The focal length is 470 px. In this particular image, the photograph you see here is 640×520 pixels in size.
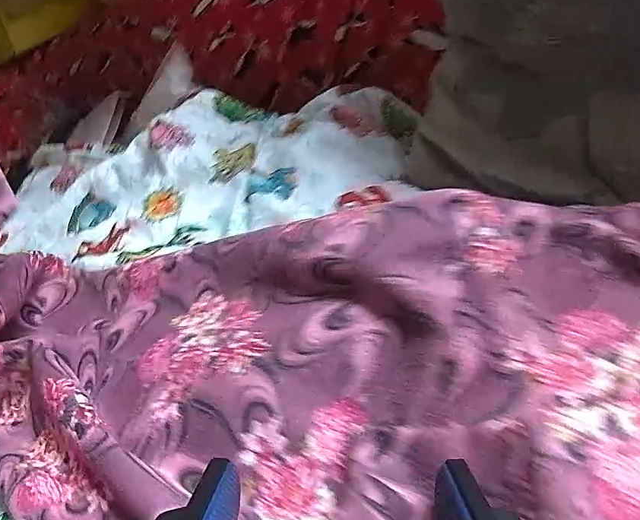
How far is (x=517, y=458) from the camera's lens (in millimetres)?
115

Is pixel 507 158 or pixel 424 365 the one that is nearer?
pixel 424 365

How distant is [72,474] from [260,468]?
0.075 m

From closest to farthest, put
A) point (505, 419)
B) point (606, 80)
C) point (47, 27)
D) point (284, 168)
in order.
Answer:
1. point (505, 419)
2. point (606, 80)
3. point (284, 168)
4. point (47, 27)

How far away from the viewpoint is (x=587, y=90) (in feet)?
0.658

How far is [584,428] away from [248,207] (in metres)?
0.224

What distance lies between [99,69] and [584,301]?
2.063 ft

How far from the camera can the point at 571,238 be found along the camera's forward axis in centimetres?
16.6

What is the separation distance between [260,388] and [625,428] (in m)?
0.119

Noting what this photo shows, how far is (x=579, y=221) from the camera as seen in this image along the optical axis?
0.170 metres

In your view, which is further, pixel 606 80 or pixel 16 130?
pixel 16 130

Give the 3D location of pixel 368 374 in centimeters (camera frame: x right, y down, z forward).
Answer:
(1.6, 3.7, 14.9)

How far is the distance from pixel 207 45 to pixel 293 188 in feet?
0.905

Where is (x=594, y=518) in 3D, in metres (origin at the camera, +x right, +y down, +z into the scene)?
(0.073, 0.065, 0.093)

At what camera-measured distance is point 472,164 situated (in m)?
0.249

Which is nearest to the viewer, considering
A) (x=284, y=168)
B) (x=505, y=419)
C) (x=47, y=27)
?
(x=505, y=419)

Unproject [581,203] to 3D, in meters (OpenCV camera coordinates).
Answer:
(0.131, -0.034, 0.212)

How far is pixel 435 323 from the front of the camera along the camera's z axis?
15.5 cm

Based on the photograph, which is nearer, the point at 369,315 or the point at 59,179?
the point at 369,315

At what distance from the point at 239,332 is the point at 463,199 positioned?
0.102 meters

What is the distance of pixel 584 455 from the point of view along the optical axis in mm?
109

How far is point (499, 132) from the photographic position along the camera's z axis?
0.240m

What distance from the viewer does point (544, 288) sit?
154 millimetres
